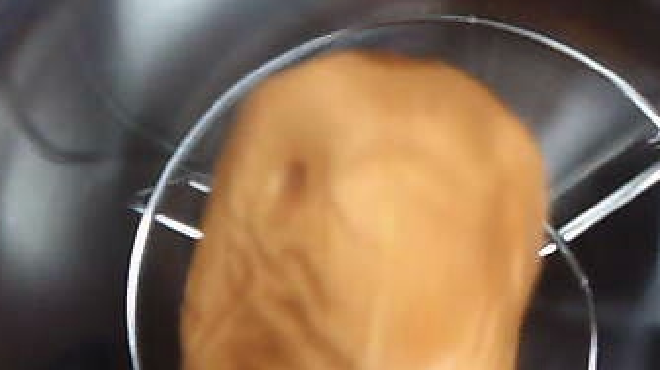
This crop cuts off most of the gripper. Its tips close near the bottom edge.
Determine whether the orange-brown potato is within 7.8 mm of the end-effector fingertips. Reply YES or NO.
NO

